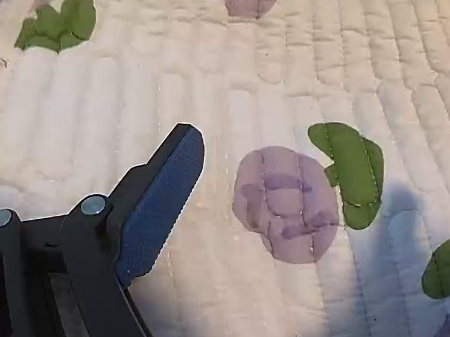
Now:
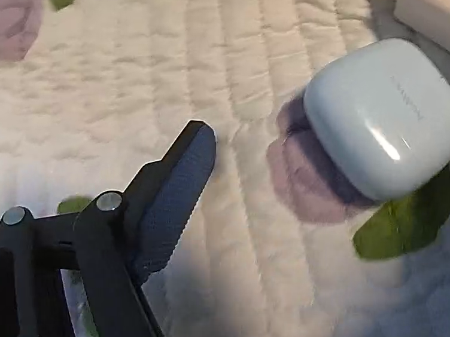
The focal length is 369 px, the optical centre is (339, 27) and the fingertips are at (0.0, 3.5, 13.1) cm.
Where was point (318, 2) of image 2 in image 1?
out of view
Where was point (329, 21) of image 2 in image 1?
out of view
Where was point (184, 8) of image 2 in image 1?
out of view
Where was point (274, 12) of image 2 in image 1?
[444, 9]
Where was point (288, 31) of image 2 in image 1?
out of view
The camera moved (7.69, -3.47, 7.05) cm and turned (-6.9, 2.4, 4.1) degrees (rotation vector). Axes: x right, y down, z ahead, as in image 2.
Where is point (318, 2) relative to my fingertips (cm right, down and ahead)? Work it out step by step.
Same point in image 1: out of view, so can't triangulate
Depth by eye ~ 14.4 cm
Right of the camera = (x - centre x) * depth / focal length = (318 - 339) * 14.4 / 369 = -0.8 cm
Down from the camera = (y - centre y) * depth / focal length = (2 - 27) * 14.4 / 369 = -1.0 cm
Offset = (right, down, depth) - fingertips = (-0.8, -1.0, 14.4) - (0.0, 3.5, 13.1) = (-0.8, -4.5, 1.3) cm
If I closed now, would that point be between the fingertips? no
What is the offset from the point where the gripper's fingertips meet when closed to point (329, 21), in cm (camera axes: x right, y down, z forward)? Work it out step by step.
Same point in image 1: out of view, so can't triangulate
Depth by eye ~ 14.1 cm
Right of the camera = (x - centre x) * depth / focal length = (329 - 339) * 14.1 / 369 = -0.4 cm
Down from the camera = (y - centre y) * depth / focal length = (21 - 27) * 14.1 / 369 = -0.2 cm
Offset = (right, down, depth) - fingertips = (-0.4, -0.2, 14.1) - (0.0, 3.5, 13.1) = (-0.4, -3.7, 1.0) cm
If I closed now, would that point be between the fingertips? no
